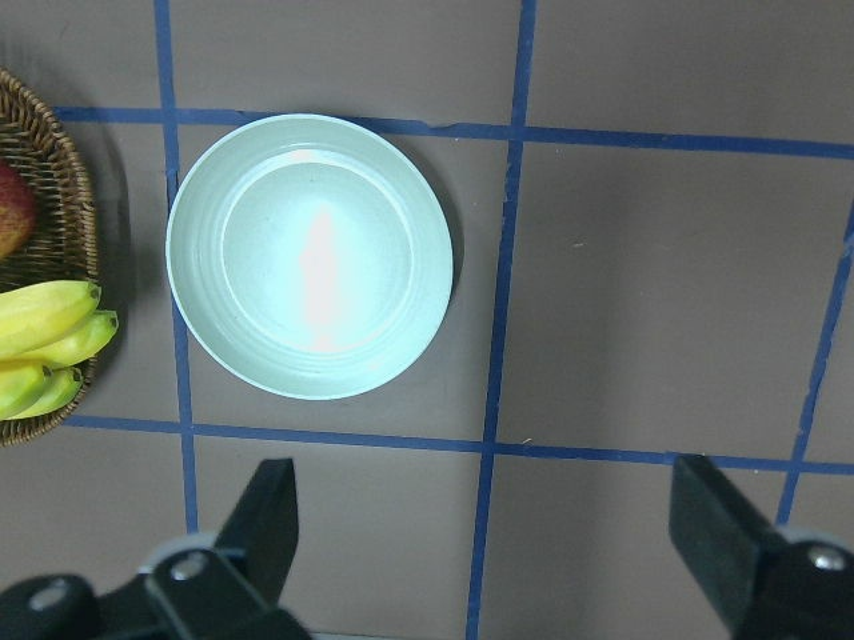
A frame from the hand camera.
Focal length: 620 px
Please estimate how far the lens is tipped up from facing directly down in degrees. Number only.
17
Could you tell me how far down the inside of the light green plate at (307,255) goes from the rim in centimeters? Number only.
2
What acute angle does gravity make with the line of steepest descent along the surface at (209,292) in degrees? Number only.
60
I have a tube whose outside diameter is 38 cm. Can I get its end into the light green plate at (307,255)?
No.
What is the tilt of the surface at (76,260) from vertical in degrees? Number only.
60
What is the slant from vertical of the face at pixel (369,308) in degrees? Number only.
88
